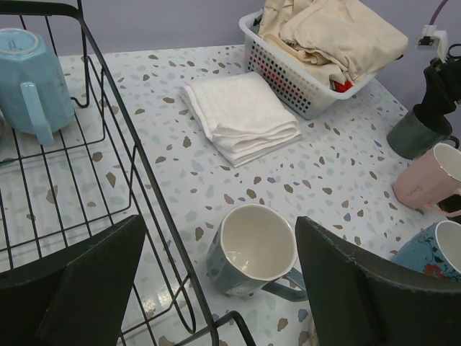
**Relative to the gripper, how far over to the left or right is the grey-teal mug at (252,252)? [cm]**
2.9cm right.

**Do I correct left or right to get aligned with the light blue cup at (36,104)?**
Left.

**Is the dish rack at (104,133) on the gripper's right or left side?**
Left.

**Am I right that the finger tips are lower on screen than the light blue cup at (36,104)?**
Yes.

